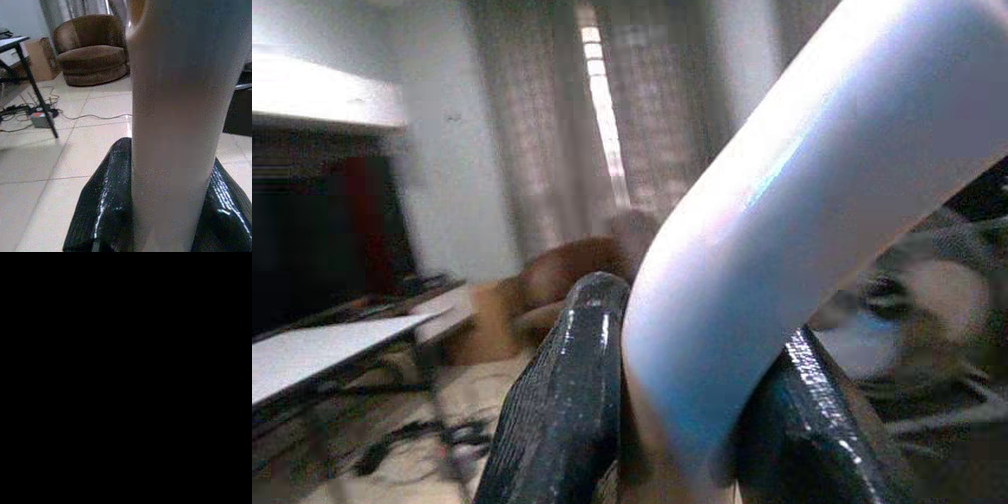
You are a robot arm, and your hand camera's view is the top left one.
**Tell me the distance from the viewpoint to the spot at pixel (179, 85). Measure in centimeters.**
It's 5.3 centimeters away.

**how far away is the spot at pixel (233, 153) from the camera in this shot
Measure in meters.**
About 0.986 meters.

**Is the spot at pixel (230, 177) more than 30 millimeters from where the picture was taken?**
yes

